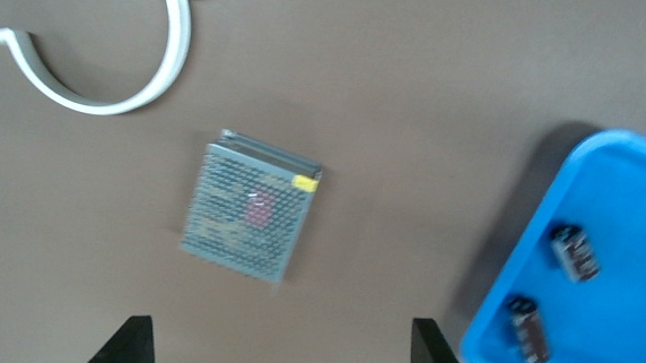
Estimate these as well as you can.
1. To push the white curved bracket off the nearer of the photo's left and right edges, which side of it do I poke, left or right?
right
2. To slide the white curved bracket until it touches the electrolytic capacitor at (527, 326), which way, right or left, must the white curved bracket be pushed as seen in the image?
right
3. After exchanging the two side halves of this picture, would the right half contain the electrolytic capacitor?
no
